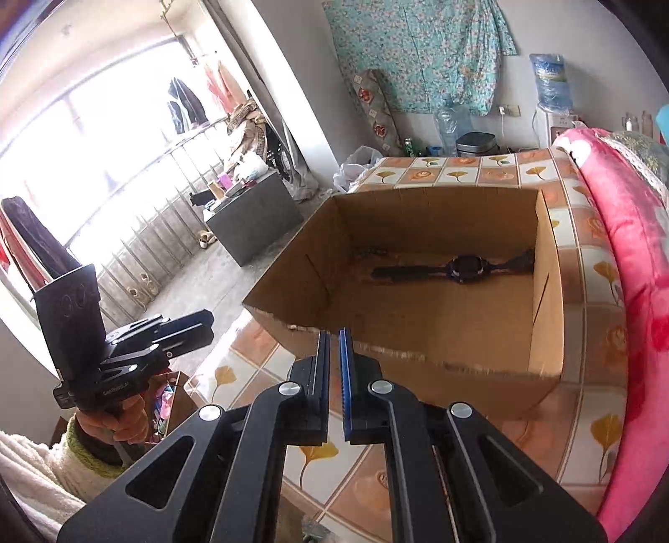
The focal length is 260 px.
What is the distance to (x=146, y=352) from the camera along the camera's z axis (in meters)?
0.15

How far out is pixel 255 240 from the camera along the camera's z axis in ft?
5.33

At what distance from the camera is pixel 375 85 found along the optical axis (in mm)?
1460

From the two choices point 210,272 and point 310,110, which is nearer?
point 310,110

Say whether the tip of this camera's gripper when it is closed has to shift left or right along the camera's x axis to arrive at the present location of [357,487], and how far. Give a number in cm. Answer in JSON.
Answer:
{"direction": "right", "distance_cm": 2.2}

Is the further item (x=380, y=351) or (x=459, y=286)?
(x=459, y=286)

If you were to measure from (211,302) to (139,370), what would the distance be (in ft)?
4.92

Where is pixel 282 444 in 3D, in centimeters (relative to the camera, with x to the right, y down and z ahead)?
(-1.4, 4.8, 6.1)

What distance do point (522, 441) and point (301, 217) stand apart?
171.5 centimetres

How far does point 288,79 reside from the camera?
131.5 centimetres

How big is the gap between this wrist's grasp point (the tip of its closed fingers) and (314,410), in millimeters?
55

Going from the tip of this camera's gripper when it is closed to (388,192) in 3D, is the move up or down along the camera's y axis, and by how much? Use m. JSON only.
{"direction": "up", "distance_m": 0.147}

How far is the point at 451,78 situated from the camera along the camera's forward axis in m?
1.26

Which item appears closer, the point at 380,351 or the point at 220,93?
the point at 380,351

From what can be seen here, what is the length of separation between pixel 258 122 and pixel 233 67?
0.79 metres

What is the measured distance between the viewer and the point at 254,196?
4.855 ft

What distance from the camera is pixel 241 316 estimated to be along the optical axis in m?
0.43

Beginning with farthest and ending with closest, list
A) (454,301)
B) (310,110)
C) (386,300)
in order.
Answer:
(310,110) > (386,300) > (454,301)

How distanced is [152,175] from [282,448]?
2713mm

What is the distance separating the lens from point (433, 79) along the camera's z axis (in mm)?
1332

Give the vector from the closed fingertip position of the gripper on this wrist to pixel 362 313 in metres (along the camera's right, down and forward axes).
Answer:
(0.038, 0.012, 0.198)

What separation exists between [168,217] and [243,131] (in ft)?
3.78

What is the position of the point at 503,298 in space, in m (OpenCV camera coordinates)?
(0.200, 0.026, 0.252)

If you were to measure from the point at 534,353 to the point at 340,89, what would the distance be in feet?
6.90

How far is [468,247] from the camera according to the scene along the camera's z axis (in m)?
0.31

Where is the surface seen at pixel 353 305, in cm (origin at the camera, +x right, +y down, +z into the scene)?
(2.9, 4.0, 34.2)

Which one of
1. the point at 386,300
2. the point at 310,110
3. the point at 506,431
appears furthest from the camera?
the point at 310,110
